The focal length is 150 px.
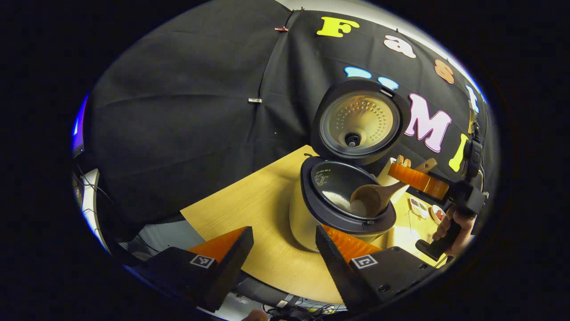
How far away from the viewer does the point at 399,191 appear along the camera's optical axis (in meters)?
0.447

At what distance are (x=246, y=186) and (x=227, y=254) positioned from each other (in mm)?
362

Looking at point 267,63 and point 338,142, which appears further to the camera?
point 267,63

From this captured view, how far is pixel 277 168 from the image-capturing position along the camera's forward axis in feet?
1.914

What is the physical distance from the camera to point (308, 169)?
0.319m

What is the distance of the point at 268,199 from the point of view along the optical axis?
406mm

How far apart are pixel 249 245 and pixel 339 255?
95 mm

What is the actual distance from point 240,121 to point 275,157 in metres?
0.371

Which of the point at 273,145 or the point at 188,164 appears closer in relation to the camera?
the point at 188,164

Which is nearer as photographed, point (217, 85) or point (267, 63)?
point (217, 85)

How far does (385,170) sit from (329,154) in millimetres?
414

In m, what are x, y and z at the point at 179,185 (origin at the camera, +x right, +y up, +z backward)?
(-0.597, -0.142, -0.630)

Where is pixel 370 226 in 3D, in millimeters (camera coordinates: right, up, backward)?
(147, -124, -191)

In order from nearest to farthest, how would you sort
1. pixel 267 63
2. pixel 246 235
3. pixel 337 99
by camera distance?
pixel 246 235 < pixel 337 99 < pixel 267 63

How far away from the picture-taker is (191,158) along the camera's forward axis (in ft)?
2.134

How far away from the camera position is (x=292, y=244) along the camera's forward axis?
282mm

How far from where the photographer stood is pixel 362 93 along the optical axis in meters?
0.227

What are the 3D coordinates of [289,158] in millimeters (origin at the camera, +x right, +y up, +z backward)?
(21, 25, -689)

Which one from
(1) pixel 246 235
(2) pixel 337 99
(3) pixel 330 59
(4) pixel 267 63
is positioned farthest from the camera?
(4) pixel 267 63

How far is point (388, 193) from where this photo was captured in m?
0.226

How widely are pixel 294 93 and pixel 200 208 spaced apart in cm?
87.6

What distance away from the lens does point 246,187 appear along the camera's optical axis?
432mm

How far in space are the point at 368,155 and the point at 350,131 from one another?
0.102 metres
